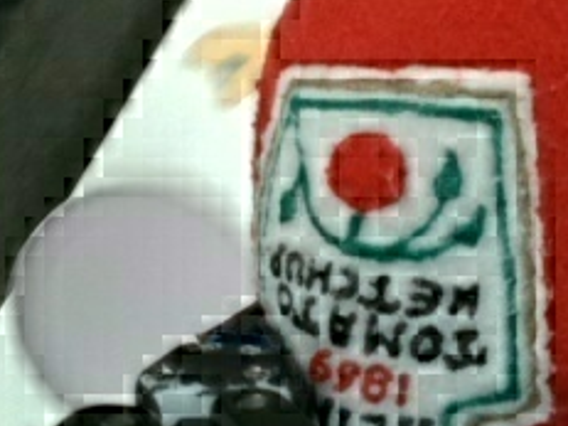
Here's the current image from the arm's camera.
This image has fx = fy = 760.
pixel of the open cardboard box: Not in the image.
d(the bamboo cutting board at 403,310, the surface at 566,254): Not in this picture.
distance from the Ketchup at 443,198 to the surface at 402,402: 3.8 cm.
